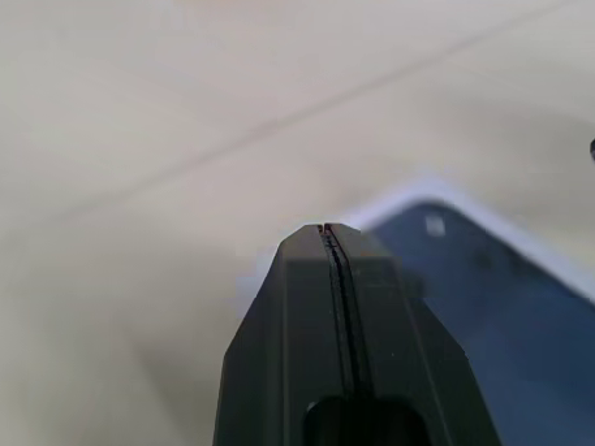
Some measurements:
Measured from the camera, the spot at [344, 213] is 20.1 cm away.
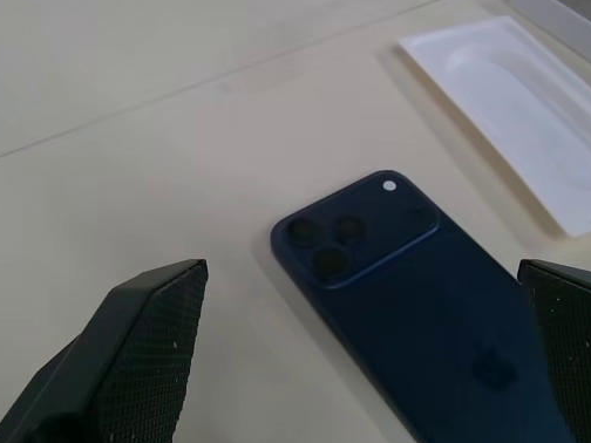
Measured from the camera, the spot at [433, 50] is 27.5 cm away.
